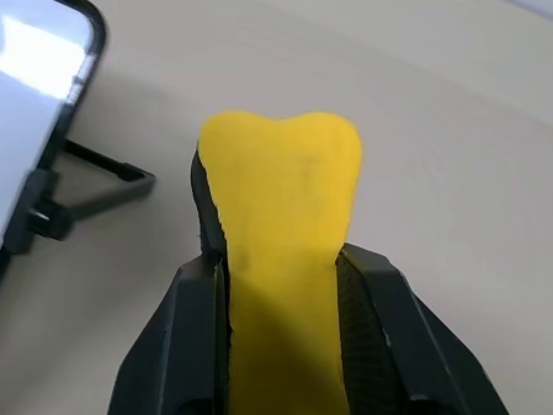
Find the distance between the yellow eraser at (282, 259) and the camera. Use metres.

It's 0.095 m away.

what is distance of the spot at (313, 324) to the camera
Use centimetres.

Looks like 9.3 cm.

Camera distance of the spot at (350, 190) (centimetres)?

Roughly 10.5 cm.

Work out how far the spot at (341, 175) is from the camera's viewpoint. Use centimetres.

Close to 10.4 cm.

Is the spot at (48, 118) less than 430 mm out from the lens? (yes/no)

yes

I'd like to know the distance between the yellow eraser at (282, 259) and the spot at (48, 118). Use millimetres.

They're about 143 mm apart.

